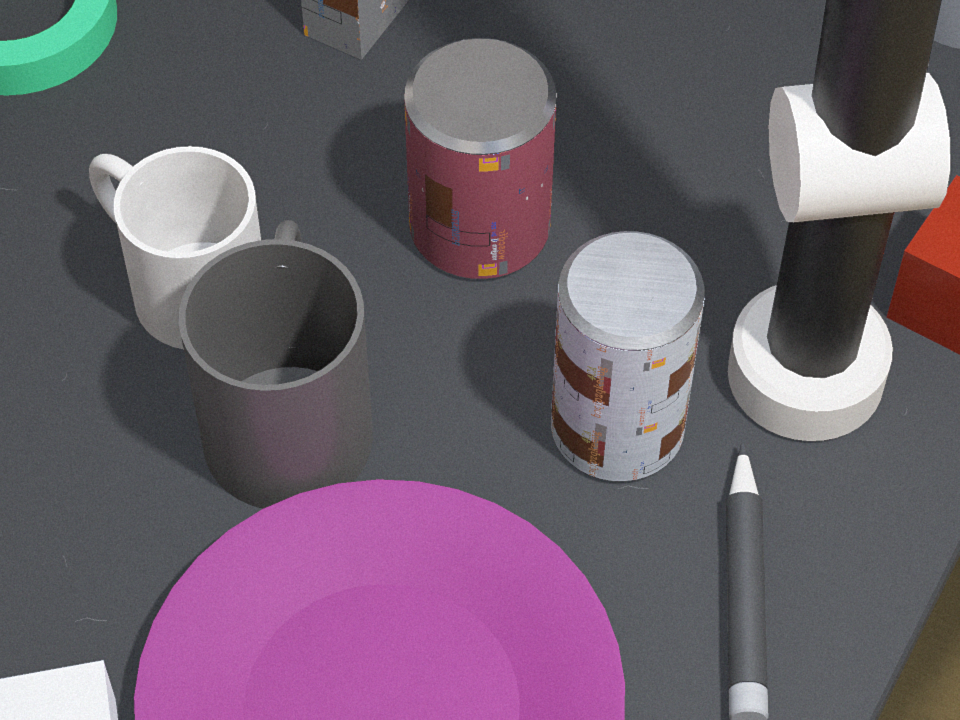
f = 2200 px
How far away does the can located at (624, 354) sit from the point where this was shot? Tell me briefly.
Answer: The can located at (624, 354) sits 97.6 centimeters from the camera.
what is distance of the spot at (113, 312) to the camera
Tell me briefly.
Answer: The spot at (113, 312) sits 112.8 centimeters from the camera.
I need to know: is the spot at (725, 137) nearer the camera than the spot at (822, 118) is? Reply YES or NO.
Answer: NO
Give an estimate of the distance between the can located at (624, 354) and the mug located at (271, 340). Use a full sentence.
Answer: The can located at (624, 354) and the mug located at (271, 340) sit about 19.8 centimeters from each other.
How far is the spot at (413, 676) from the spot at (725, 137)? Use a full sentence.
Answer: The direct distance between the spot at (413, 676) and the spot at (725, 137) works out to 36.3 centimeters.
